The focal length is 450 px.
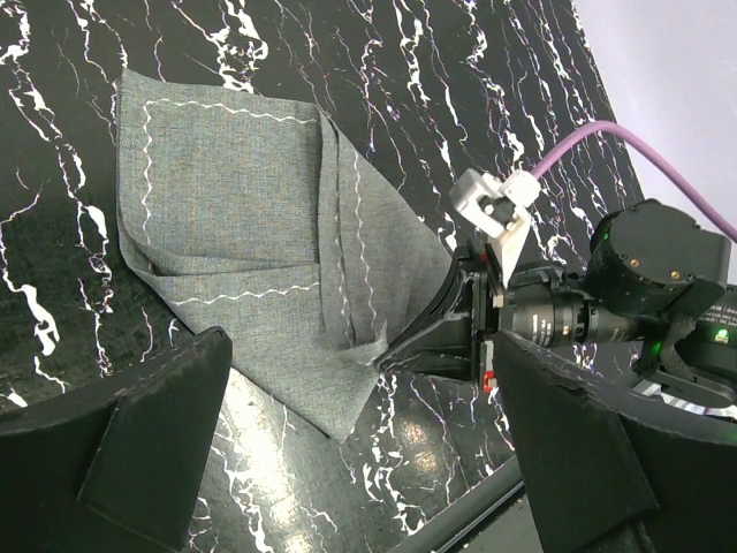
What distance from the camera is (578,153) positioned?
0.662m

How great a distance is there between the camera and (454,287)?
33.3 centimetres

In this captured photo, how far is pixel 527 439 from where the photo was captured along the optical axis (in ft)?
0.392

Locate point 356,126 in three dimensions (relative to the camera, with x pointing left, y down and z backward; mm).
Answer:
(15, -165, -478)

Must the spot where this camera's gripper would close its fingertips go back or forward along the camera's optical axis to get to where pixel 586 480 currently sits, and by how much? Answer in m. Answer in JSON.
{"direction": "back", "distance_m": 0.060}

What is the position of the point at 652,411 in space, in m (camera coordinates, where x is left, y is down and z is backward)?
(-0.052, 0.024, -0.081)

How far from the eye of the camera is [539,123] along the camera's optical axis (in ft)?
2.065

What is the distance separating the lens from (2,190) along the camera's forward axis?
0.321 meters

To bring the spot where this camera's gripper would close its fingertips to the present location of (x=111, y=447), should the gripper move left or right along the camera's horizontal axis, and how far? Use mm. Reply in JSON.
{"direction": "left", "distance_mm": 43}

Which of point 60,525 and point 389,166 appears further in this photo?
point 389,166

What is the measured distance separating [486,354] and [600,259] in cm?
10.2

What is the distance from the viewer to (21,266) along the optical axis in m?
0.318

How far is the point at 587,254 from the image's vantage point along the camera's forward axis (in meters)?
0.633

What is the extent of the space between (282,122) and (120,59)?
143mm

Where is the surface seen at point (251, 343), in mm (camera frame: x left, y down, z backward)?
(100, 53, -378)

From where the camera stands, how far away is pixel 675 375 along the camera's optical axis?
0.299m

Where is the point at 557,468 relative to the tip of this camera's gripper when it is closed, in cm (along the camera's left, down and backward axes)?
(-4.5, 2.3, 4.8)

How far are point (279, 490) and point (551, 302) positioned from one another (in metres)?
0.269

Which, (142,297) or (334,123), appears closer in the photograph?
(142,297)

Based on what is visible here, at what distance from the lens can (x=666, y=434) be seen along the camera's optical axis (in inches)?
2.61

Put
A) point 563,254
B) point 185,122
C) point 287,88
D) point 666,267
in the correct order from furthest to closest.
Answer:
point 563,254
point 287,88
point 185,122
point 666,267

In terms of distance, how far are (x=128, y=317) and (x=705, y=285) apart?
0.391m

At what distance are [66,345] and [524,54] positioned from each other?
659 mm

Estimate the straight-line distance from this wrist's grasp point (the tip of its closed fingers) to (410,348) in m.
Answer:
0.216

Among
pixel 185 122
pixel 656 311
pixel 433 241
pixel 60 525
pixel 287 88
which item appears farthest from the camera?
pixel 433 241

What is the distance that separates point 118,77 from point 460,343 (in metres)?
0.356

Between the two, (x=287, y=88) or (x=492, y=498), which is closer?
(x=287, y=88)
